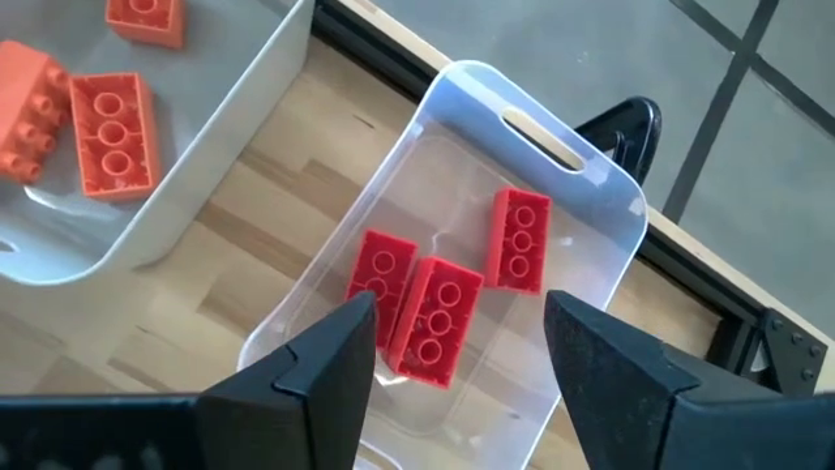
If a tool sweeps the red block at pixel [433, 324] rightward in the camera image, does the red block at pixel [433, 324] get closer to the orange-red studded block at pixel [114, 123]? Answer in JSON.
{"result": "no"}

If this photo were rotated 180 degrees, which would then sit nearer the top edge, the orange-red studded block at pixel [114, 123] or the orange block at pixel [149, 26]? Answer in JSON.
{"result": "the orange-red studded block"}

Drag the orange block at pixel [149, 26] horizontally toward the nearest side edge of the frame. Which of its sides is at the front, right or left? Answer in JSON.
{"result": "left"}

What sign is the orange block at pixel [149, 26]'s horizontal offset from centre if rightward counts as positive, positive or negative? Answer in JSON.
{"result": "negative"}

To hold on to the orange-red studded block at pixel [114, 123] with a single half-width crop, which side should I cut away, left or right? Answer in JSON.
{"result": "right"}

